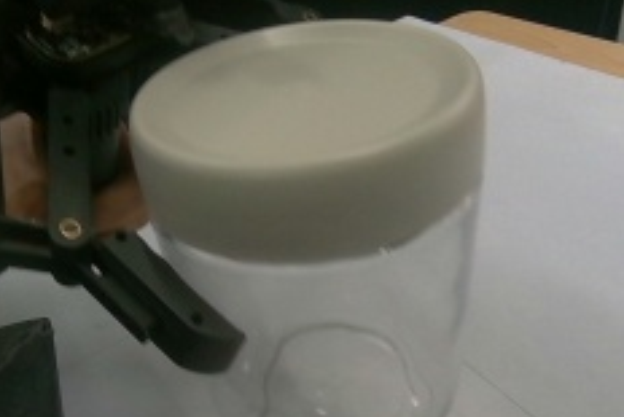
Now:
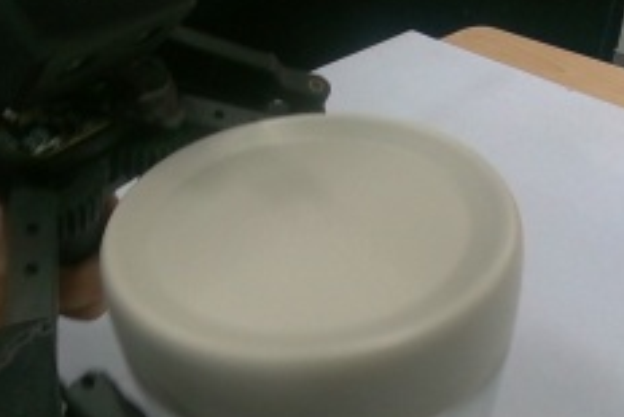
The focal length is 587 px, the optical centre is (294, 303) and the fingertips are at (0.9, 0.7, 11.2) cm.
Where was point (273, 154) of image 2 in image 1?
[273, 54]
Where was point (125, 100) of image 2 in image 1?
[143, 16]
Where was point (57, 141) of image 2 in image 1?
[87, 48]
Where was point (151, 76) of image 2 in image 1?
[165, 0]
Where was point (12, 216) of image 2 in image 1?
[49, 114]
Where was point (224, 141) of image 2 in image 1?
[231, 45]
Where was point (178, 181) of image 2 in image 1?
[193, 75]
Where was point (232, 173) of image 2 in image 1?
[238, 68]
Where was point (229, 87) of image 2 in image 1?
[232, 17]
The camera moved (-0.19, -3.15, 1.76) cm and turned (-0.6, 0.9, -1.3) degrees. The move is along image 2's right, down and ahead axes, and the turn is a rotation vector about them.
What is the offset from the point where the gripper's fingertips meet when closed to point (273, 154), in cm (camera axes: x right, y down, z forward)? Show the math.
Match in image 1: (273, 54)
Lens distortion: small
With the camera's turn undone = (273, 54) rotated by (0.6, -0.9, 1.3) degrees = (269, 46)
Shift in y = 46 - 154 = -108 px
Pixels from centre = 46 - 303 = -257 px
Depth = (focal length * move down - pixels from centre * move ahead) / shift = (587 * (-3.15) - (-257) * 1.76) / (-108) = (-1849.05 - (-452.32)) / (-108) = -1396.73 / (-108) = 12.9 cm
Right of the camera = (x - centre x) * depth / focal length = (273 - 294) * 12.9 / 587 = -0.5 cm
Down from the camera = (y - centre y) * depth / focal length = (154 - 303) * 12.9 / 587 = -3.3 cm
Offset = (right, down, depth) - fingertips = (-0.5, -3.3, 12.9) - (0.9, 0.7, 11.2) = (-1.4, -4.0, 1.7) cm
Between the fingers? no
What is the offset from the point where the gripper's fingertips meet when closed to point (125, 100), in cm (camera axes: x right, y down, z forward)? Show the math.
Match in image 1: (143, 16)
Lens distortion: small
With the camera's turn undone = (143, 16) rotated by (0.6, -0.9, 1.3) degrees = (139, 4)
Shift in y = 4 - 100 = -96 px
Pixels from centre = 4 - 303 = -299 px
Depth = (focal length * move down - pixels from centre * move ahead) / shift = (587 * (-3.15) - (-299) * 1.76) / (-96) = (-1849.05 - (-526.24)) / (-96) = -1322.81 / (-96) = 13.8 cm
Right of the camera = (x - centre x) * depth / focal length = (125 - 294) * 13.8 / 587 = -4.0 cm
Down from the camera = (y - centre y) * depth / focal length = (100 - 303) * 13.8 / 587 = -4.8 cm
Offset = (right, down, depth) - fingertips = (-4.0, -4.8, 13.8) - (0.9, 0.7, 11.2) = (-4.9, -5.5, 2.6) cm
Between the fingers? no
